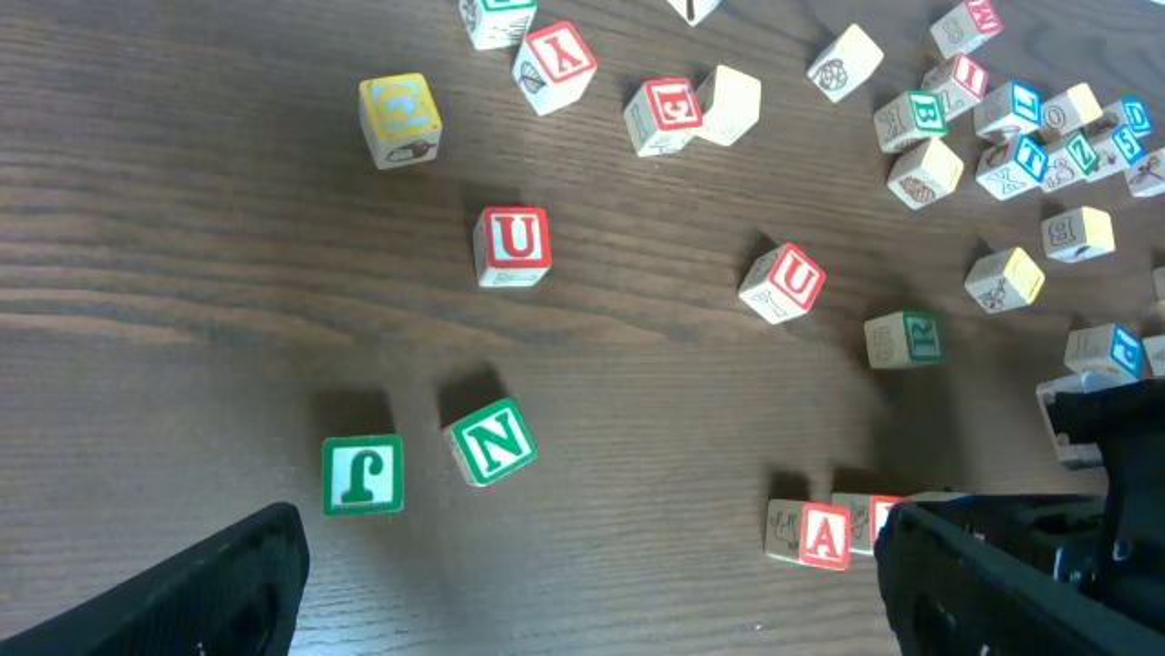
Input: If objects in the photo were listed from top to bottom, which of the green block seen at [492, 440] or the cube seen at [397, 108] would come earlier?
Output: The cube.
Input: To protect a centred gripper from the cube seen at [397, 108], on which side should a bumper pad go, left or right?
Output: Left.
